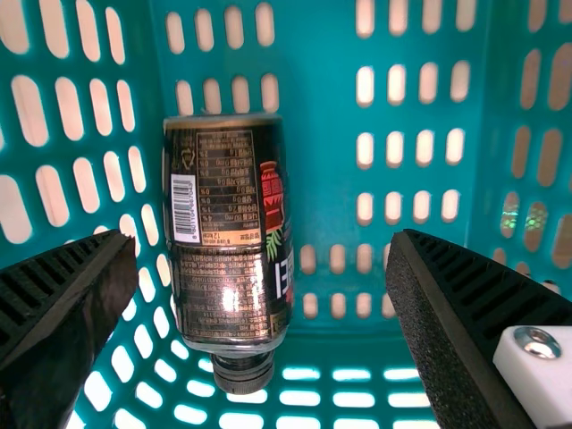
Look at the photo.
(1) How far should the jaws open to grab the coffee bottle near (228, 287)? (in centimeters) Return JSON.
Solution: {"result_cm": 6.3}
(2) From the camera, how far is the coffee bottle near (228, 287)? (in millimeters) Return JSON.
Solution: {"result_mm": 175}
